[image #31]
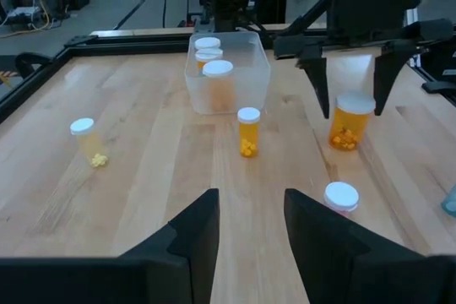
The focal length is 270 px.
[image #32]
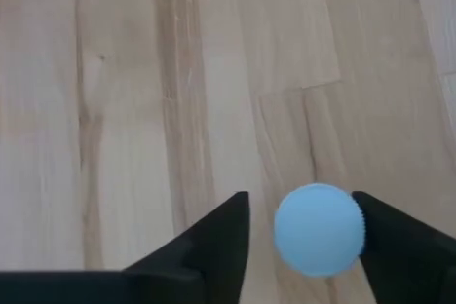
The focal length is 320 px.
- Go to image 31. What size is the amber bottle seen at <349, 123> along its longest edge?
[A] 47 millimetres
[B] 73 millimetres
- [B] 73 millimetres
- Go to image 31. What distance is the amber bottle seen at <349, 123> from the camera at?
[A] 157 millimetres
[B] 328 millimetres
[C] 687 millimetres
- [B] 328 millimetres
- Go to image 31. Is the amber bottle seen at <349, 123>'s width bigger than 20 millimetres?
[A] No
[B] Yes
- [B] Yes
